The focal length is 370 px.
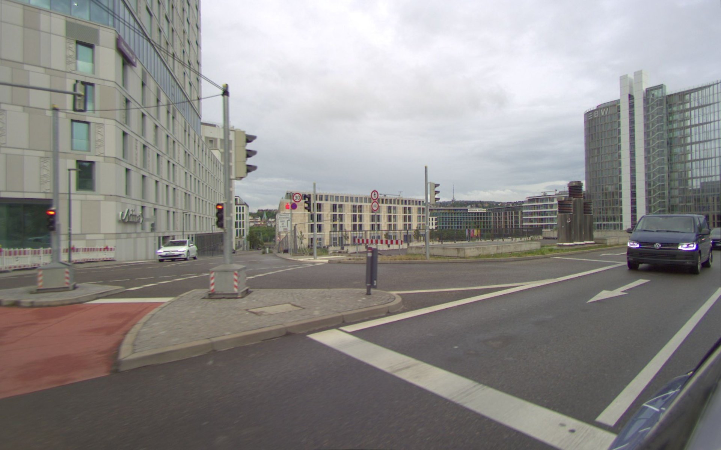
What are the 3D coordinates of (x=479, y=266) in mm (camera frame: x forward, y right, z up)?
(13216, 4379, -1578)

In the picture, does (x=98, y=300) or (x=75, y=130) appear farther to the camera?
(x=75, y=130)

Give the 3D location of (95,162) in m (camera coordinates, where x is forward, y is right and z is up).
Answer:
(28.36, -19.76, 4.29)

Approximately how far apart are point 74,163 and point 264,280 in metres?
25.5

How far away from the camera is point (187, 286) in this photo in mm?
9786

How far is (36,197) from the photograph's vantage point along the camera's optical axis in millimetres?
26177

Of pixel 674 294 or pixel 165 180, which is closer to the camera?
pixel 674 294

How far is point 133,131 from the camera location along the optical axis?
3311cm

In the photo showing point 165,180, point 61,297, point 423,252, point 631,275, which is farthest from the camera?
point 165,180

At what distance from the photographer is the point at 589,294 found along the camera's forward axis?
8152mm

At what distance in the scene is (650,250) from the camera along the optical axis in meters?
12.3

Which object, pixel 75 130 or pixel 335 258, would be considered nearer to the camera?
pixel 335 258

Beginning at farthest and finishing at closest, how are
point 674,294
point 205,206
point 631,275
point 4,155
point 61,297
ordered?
1. point 205,206
2. point 4,155
3. point 631,275
4. point 674,294
5. point 61,297

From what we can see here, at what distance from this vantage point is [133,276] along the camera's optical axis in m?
12.9

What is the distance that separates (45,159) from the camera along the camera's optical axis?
26532 mm

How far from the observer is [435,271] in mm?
12246

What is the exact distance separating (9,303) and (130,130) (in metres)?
30.0

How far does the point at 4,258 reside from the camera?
17327 millimetres

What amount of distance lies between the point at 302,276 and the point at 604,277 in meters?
8.83

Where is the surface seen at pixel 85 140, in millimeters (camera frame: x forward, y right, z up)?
(28263, -20497, 5833)

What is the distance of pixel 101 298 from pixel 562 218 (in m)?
24.0

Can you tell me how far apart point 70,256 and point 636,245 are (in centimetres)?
2957

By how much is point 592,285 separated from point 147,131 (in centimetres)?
3953
